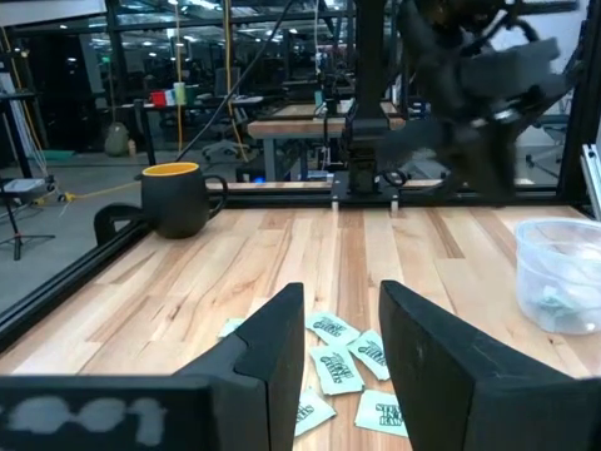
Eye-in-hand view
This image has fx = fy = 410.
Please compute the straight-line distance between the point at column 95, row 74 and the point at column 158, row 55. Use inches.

28.3 inches.

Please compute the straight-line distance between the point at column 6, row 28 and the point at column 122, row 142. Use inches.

59.8 inches.

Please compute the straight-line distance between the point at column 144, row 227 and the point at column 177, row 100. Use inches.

121.3 inches.

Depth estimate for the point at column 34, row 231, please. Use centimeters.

307.8 centimeters.

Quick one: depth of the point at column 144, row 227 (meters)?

0.665 meters.

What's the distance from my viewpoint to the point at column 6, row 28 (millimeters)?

4137 millimeters.

